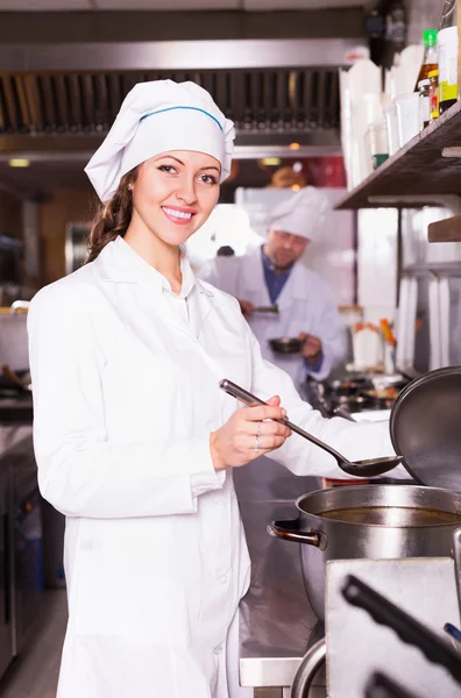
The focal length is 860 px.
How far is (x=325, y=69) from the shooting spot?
4191 mm

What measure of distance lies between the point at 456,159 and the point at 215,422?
69 centimetres

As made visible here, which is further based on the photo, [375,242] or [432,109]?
[375,242]

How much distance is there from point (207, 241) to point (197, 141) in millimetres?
3224

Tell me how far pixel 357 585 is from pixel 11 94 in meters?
3.83

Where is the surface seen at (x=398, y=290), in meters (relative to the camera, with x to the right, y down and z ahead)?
(0.89, -0.31, 4.57)

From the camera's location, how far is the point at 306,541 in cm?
123

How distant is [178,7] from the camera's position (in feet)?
13.5

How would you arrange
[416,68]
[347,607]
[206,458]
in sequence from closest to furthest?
[347,607] < [206,458] < [416,68]

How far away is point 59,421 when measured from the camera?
4.59 feet

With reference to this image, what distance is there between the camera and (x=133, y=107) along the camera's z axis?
161cm

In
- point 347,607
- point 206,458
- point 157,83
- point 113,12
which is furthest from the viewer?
point 113,12

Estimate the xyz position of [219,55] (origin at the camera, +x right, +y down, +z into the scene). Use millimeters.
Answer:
(-53, -1402, 4109)

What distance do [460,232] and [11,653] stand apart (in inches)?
99.8

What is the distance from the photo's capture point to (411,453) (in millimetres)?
1570

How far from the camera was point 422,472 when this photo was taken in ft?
5.13

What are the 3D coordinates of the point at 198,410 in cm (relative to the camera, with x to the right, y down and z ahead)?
(-6, 11, 154)

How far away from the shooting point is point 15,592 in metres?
3.26

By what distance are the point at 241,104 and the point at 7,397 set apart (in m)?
1.89

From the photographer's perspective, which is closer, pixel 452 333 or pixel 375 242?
pixel 452 333

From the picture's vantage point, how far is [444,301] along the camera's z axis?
9.12 feet

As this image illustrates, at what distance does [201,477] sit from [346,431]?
17.7 inches
